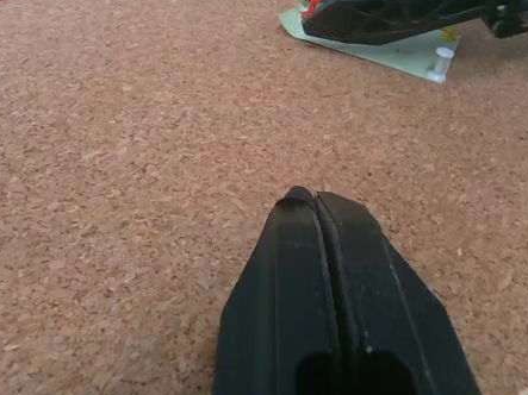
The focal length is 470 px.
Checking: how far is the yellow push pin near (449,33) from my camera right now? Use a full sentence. From the lens, the yellow push pin near (449,33) is about 217 mm away.
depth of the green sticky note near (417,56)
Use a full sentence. The camera sees the green sticky note near (417,56) at a depth of 197 mm.
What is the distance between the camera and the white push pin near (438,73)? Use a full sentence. From the lens, the white push pin near (438,73) is about 187 mm away.
